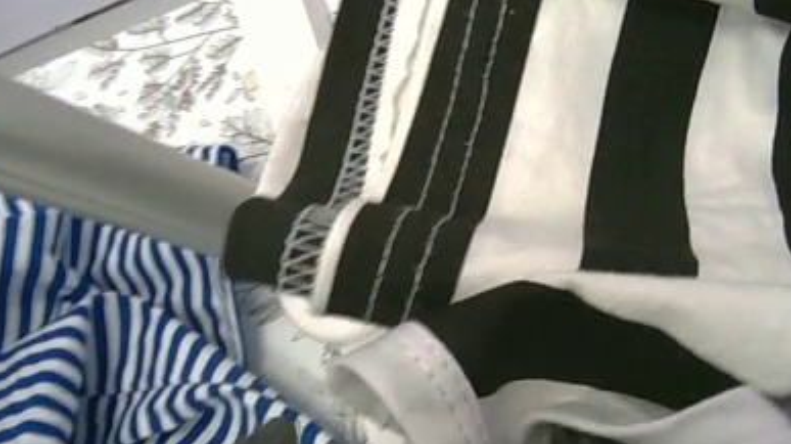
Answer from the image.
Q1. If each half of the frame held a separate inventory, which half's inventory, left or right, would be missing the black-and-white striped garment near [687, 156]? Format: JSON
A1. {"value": "left"}

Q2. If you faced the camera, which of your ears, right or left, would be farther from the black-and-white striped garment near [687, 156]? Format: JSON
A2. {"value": "right"}

